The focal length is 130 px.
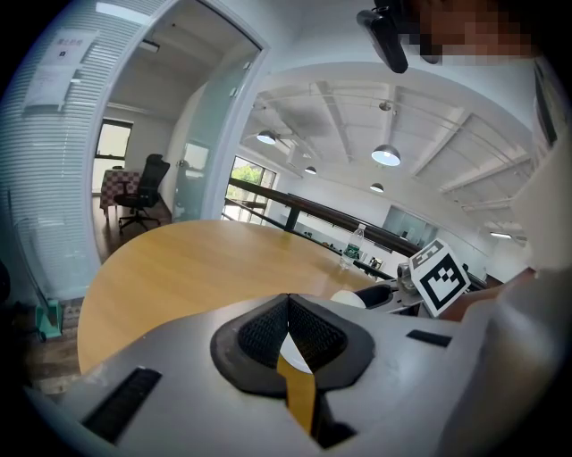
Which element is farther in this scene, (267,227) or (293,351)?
(267,227)

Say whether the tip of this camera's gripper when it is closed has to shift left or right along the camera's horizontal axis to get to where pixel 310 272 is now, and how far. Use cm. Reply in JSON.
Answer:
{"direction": "right", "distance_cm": 8.3}

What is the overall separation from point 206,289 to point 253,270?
0.16 meters

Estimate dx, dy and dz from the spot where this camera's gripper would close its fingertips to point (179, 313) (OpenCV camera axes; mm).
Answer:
(-212, 109, 80)

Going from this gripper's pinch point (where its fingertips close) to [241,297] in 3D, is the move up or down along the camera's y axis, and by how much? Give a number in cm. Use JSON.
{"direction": "down", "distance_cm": 11.2}

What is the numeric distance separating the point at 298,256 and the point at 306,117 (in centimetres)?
442.5

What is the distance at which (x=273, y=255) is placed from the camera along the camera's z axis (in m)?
0.55

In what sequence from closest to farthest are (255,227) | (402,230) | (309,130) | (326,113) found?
(255,227) < (326,113) < (309,130) < (402,230)

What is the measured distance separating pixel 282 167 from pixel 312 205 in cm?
547.6

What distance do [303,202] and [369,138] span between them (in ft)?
14.56

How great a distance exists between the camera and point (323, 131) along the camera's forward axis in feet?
12.66

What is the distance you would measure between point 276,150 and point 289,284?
19.062ft

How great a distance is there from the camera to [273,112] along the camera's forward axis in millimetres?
3240

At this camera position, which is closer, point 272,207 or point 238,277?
point 238,277

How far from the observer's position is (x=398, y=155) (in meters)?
1.65

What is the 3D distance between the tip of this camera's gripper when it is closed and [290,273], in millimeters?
360

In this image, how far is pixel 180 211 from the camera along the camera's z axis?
135.6cm

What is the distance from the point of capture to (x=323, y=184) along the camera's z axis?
6226 mm

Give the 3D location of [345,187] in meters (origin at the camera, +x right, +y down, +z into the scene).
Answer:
(2.694, -1.859, 5.783)

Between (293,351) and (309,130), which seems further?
(309,130)

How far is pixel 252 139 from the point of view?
4.08 meters

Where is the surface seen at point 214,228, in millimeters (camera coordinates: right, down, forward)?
(-349, -1, 612)

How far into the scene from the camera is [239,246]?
0.52 m

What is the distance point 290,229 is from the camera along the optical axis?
971 mm

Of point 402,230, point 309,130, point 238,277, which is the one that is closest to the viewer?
point 238,277

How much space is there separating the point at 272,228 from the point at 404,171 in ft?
21.84

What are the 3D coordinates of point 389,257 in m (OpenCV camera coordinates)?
(4.446, 1.277, 4.980)
